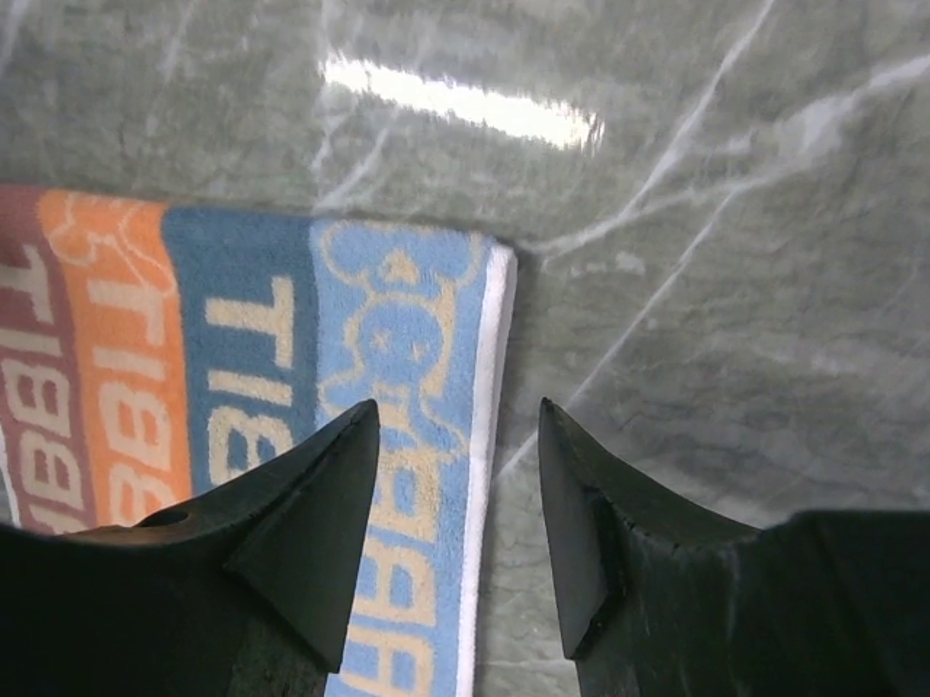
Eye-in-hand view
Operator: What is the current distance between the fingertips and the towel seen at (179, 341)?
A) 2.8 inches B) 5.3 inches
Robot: B) 5.3 inches
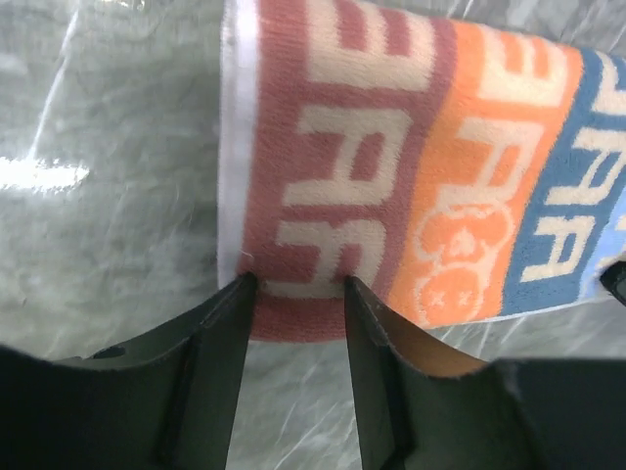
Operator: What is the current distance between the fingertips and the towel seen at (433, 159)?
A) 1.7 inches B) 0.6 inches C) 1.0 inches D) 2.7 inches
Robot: D) 2.7 inches
